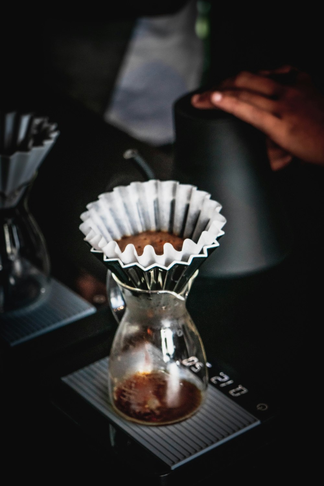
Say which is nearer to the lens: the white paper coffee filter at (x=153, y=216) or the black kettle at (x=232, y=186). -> Between the white paper coffee filter at (x=153, y=216) and the black kettle at (x=232, y=186), the lens is nearest to the white paper coffee filter.
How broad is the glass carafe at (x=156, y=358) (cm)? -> The estimated width of the glass carafe at (x=156, y=358) is 8.1 centimetres.
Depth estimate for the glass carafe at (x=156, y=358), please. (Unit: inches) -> The range from the camera to the glass carafe at (x=156, y=358) is 31.1 inches.
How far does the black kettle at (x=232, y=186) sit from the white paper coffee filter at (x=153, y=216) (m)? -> The distance from the white paper coffee filter at (x=153, y=216) to the black kettle at (x=232, y=186) is 0.162 metres.
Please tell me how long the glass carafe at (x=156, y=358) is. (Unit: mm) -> A ruler laid along the glass carafe at (x=156, y=358) would read about 113 millimetres.
